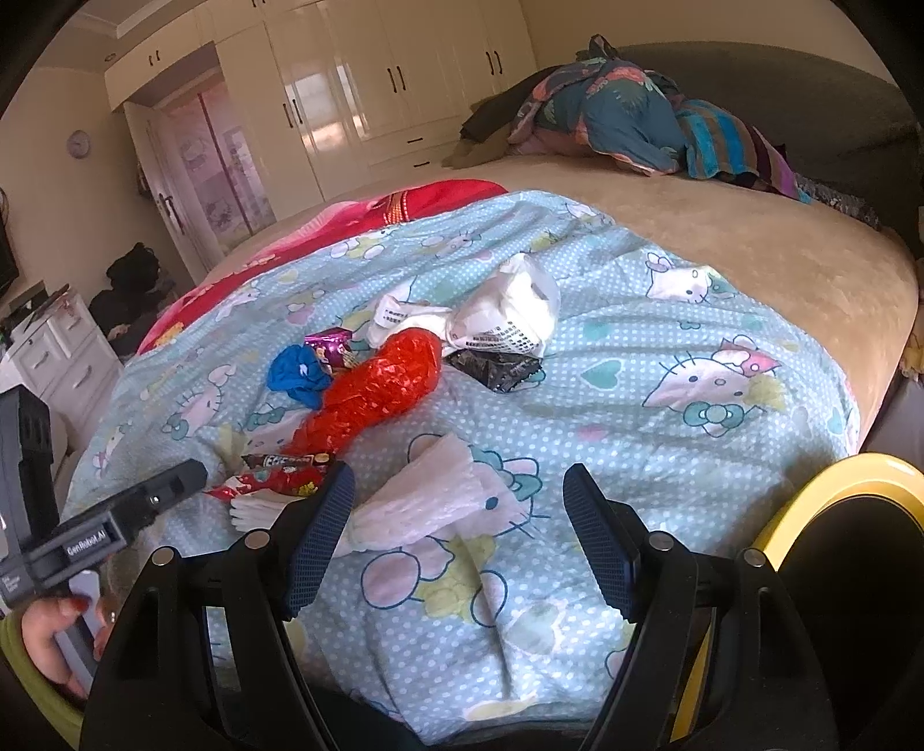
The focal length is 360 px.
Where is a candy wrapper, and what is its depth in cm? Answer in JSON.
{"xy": [332, 342], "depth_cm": 23.7}
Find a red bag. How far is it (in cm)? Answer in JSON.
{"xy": [380, 389], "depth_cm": 21.9}
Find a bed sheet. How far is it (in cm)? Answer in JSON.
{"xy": [697, 405], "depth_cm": 19.7}
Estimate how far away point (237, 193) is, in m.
2.62
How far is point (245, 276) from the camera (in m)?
0.65
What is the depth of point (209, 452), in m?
0.24
